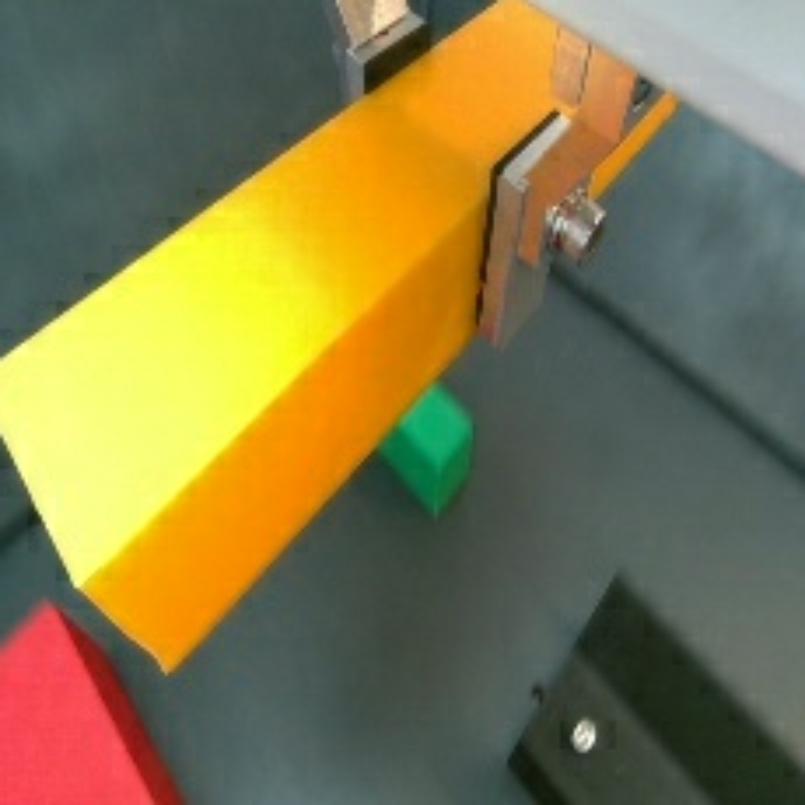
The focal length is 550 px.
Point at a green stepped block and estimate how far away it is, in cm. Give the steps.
Position in the image: (432, 449)
Edge pixels: (404, 480), (466, 418)
Apparent size = √((466 − 404)² + (480 − 418)²) = 88 px
Actual size ≈ 5.0 cm
Distance from the camera = focal length × actual size / apparent size = 550 × 5.0 / 88 = 31.2 cm
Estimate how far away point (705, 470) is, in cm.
35.3
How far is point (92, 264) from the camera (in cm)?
34.2
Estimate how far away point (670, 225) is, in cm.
38.2
